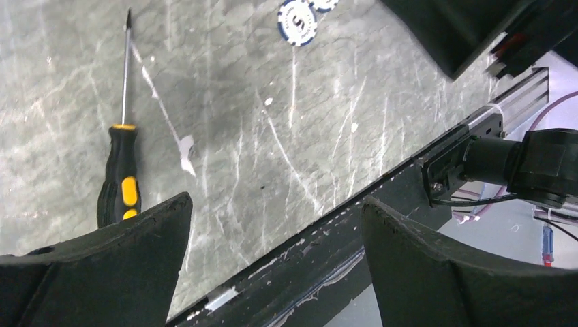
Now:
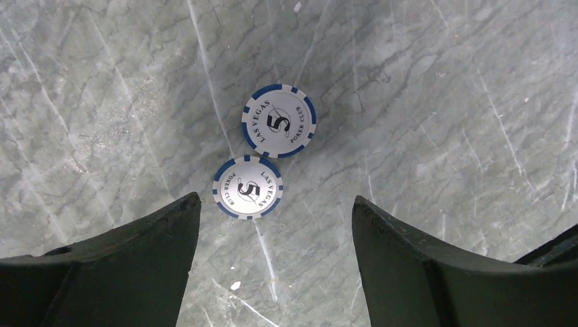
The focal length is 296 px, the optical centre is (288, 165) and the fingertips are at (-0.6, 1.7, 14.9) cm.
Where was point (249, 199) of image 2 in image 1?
[297, 29]
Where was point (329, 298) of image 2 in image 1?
[321, 140]
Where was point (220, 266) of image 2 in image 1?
[264, 78]
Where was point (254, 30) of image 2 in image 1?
out of view
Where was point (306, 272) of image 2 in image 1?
[313, 109]
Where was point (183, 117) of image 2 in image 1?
out of view
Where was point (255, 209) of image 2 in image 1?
[298, 39]
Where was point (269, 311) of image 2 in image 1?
[283, 137]
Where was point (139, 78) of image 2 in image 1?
out of view
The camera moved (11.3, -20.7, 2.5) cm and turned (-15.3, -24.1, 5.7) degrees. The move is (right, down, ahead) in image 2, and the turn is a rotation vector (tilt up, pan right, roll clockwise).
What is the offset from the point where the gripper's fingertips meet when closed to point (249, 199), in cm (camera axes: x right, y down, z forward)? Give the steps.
Match in image 1: (297, 29)
Lens distortion: small
Without the rotation = (297, 29) rotated by (15.3, 24.1, -5.7) degrees = (424, -116)
Disparity in y = -116 - 199 = -315 px
Pixels from centre = -116 - 165 = -281 px
Depth = (focal length · move down - pixels from centre · move ahead) / disparity = (296 · (-20.7) - (-281) · 2.5) / (-315) = (-6127.2 - (-702.5)) / (-315) = -5424.7 / (-315) = 17.2 cm
Right of the camera = (x - centre x) · depth / focal length = (249 - 288) · 17.2 / 296 = -2.3 cm
Down from the camera = (y - centre y) · depth / focal length = (199 - 165) · 17.2 / 296 = 2.0 cm
Offset = (right, down, depth) - fingertips = (-2.3, 2.0, 17.2) - (-0.6, 1.7, 14.9) = (-1.7, 0.3, 2.3) cm
Between the fingers? no
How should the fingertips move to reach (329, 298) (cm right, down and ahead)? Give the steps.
Match in image 1: (321, 140)
Lens distortion: small
Without the rotation = (321, 140) rotated by (15.3, 24.1, -5.7) degrees = (462, 33)
Disparity in y = 33 - 298 = -265 px
Pixels from centre = 33 - 165 = -132 px
Depth = (focal length · move down - pixels from centre · move ahead) / disparity = (296 · (-20.7) - (-132) · 2.5) / (-265) = (-6127.2 - (-330)) / (-265) = -5797.2 / (-265) = 21.9 cm
Right of the camera = (x - centre x) · depth / focal length = (329 - 288) · 21.9 / 296 = 3.0 cm
Down from the camera = (y - centre y) · depth / focal length = (298 - 165) · 21.9 / 296 = 9.8 cm
Offset = (right, down, depth) - fingertips = (3.0, 9.8, 21.9) - (-0.6, 1.7, 14.9) = (3.6, 8.1, 7.0) cm
Between the fingers? no
